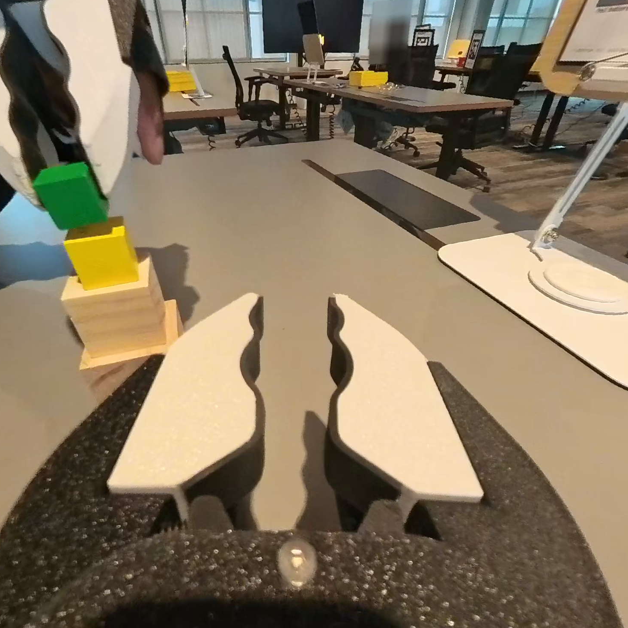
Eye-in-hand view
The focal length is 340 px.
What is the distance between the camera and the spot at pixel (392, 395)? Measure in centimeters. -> It's roughly 8 cm from the lens.
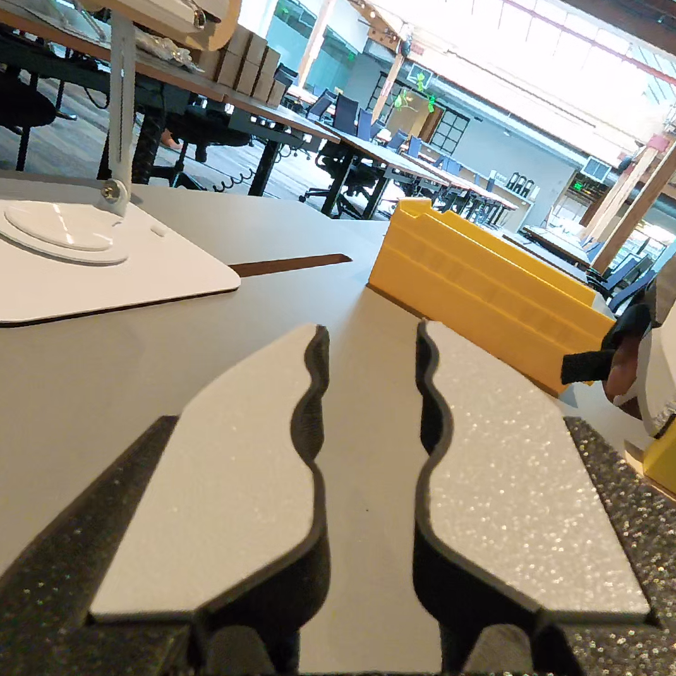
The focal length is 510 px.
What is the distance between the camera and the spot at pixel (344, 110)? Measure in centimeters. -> It's roughly 468 cm from the lens.
